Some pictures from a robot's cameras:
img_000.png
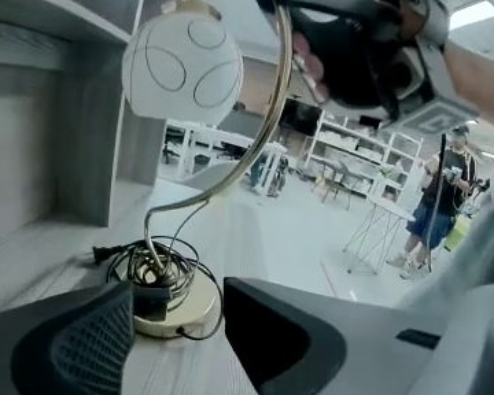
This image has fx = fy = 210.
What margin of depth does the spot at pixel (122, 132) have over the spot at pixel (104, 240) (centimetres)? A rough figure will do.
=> 21
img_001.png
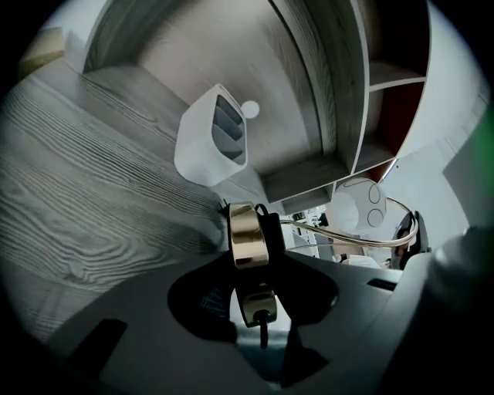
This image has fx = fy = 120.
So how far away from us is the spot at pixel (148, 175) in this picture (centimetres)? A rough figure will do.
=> 12
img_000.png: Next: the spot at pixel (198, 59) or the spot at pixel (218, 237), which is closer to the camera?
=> spot at pixel (198, 59)
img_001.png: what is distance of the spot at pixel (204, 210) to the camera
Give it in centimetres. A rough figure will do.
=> 19
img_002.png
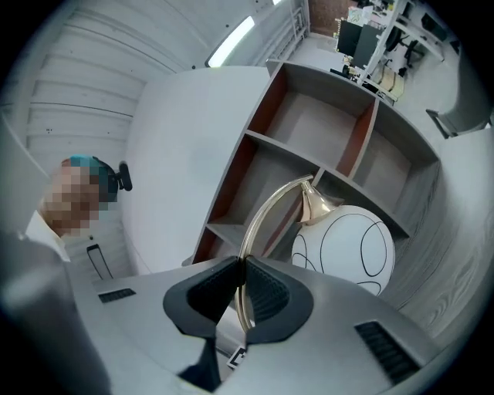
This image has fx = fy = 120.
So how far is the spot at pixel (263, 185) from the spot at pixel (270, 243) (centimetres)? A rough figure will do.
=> 21
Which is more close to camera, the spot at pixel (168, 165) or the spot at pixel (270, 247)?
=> spot at pixel (270, 247)
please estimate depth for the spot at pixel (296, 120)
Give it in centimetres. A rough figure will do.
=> 35
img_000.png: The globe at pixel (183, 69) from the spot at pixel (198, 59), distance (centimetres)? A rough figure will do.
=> 2
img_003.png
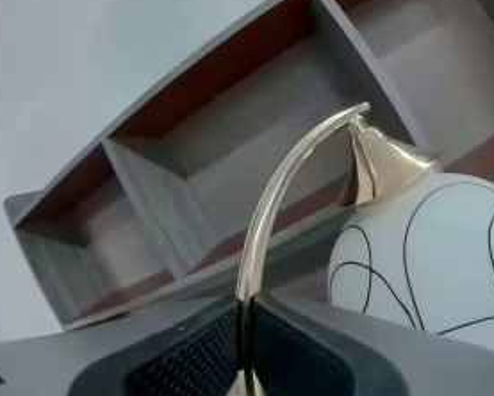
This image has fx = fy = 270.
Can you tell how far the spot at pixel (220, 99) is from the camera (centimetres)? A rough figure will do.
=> 41
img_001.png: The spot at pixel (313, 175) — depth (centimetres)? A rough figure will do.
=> 41
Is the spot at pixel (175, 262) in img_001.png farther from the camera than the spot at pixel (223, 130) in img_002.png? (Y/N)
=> N.
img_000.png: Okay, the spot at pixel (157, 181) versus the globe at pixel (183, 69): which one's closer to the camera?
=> globe at pixel (183, 69)
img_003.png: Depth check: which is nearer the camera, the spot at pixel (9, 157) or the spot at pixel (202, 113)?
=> spot at pixel (202, 113)
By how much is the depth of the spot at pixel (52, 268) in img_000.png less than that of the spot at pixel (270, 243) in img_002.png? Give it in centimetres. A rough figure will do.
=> 15
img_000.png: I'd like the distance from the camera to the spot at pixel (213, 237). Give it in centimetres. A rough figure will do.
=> 47
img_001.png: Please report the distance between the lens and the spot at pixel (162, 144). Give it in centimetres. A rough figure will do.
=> 15
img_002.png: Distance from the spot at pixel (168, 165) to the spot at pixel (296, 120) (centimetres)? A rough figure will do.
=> 72
